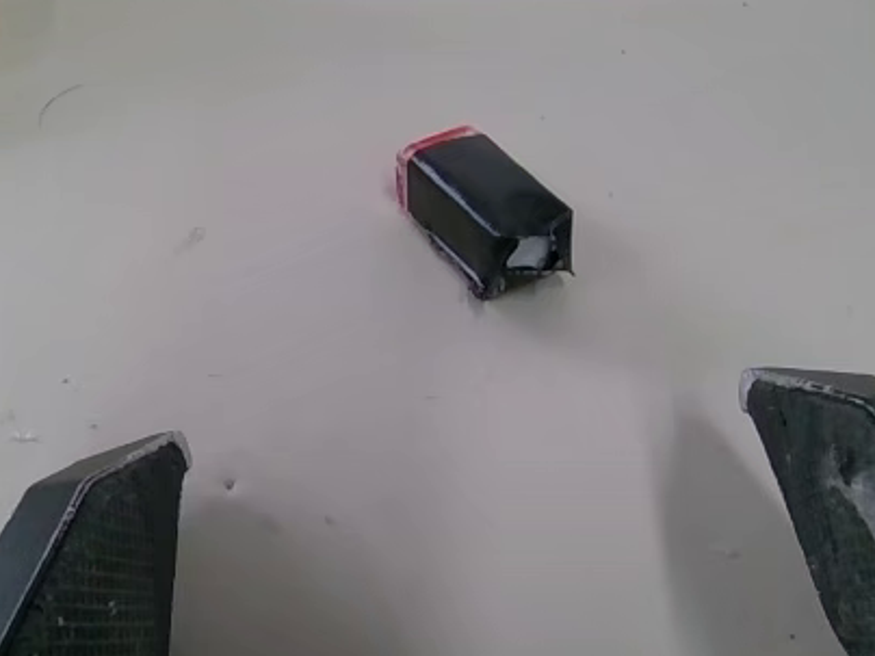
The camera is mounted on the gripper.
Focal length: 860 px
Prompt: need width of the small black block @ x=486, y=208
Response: 1.8 cm

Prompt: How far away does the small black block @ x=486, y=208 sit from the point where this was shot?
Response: 12.3 cm

